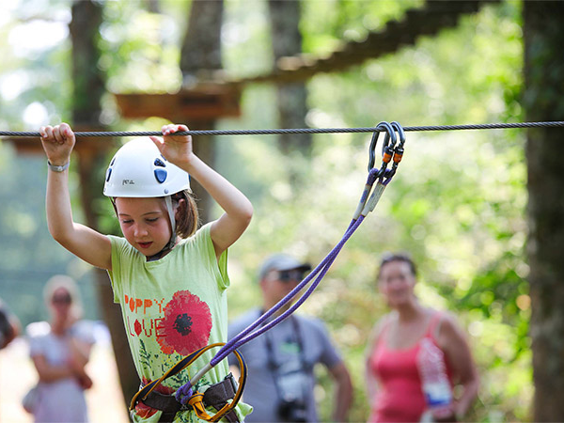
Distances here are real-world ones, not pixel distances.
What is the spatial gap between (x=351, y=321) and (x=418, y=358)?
926 centimetres

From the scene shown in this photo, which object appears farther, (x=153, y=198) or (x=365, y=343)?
(x=365, y=343)

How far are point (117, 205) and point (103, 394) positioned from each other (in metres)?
22.3

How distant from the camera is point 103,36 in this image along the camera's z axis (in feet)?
52.0

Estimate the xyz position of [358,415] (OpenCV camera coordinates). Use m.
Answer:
(0.81, 2.17, 16.53)

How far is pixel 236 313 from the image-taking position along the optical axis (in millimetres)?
20482

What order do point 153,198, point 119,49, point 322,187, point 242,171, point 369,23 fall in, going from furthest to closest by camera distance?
point 242,171
point 369,23
point 322,187
point 119,49
point 153,198

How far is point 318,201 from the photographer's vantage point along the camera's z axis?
62.8ft

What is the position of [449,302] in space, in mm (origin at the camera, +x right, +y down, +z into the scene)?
(1627, 880, 15076)

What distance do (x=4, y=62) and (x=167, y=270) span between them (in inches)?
1127

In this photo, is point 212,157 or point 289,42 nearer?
point 212,157

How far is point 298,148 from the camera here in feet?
79.9

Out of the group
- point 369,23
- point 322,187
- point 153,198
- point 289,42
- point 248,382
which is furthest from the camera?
point 369,23

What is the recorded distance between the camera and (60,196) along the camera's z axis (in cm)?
431

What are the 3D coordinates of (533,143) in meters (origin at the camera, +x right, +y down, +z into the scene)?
(1.48, -0.40, 9.12)

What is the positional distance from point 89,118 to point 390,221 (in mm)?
4067

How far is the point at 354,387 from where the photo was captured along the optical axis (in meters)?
16.6

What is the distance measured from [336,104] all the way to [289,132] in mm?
35075

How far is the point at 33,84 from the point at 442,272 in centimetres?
1374

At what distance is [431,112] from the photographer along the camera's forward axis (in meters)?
31.1

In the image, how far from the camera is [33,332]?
10886 millimetres

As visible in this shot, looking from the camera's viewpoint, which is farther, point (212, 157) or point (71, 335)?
point (212, 157)

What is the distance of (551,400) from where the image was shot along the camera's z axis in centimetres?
915
